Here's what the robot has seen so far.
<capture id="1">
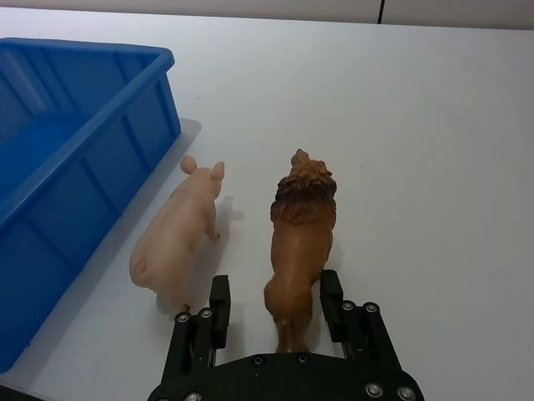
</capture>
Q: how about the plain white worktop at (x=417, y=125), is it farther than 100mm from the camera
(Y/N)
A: Y
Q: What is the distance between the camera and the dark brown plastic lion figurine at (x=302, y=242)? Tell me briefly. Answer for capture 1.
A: Maybe 155mm.
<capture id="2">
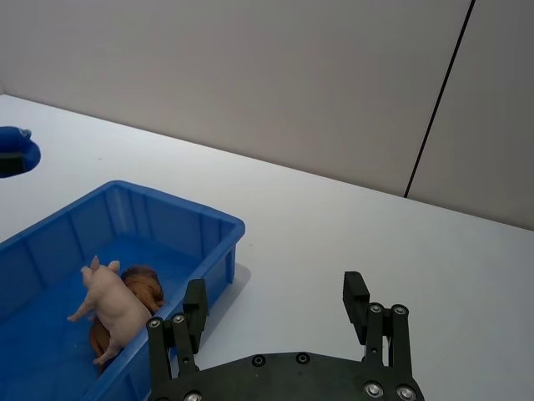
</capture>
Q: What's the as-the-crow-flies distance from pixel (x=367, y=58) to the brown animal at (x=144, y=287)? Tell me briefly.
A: 412mm or so.
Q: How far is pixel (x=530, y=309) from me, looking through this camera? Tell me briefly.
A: Pixel (x=530, y=309) sits about 353mm away.
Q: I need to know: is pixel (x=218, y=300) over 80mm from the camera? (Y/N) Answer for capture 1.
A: Y
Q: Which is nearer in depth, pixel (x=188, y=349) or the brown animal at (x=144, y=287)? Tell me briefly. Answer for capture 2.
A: Should be pixel (x=188, y=349).
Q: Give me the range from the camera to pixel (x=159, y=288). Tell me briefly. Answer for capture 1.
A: Looks like 163mm.
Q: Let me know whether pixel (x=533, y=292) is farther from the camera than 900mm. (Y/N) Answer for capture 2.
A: N
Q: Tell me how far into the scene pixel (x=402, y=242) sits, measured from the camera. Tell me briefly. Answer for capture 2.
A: About 436mm.
